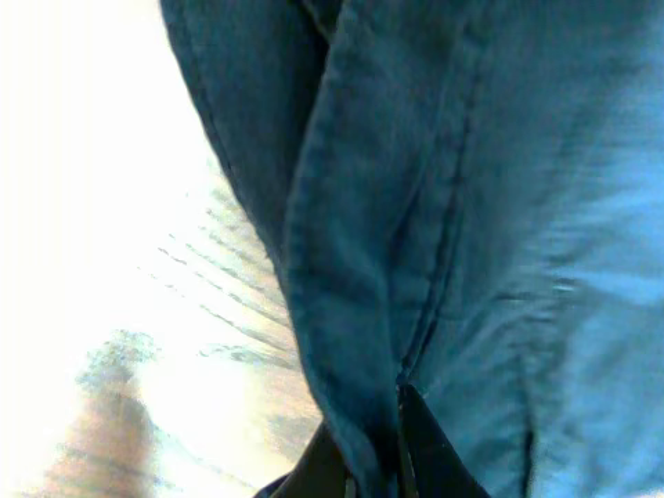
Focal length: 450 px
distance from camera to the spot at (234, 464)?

20.7cm

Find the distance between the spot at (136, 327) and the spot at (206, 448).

7.0cm

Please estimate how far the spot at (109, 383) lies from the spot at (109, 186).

7.8cm

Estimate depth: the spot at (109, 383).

17.4cm

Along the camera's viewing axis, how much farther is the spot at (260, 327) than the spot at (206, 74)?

5.0cm

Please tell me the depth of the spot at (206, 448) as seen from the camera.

19.9cm

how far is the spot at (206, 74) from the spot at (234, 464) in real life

16.6cm

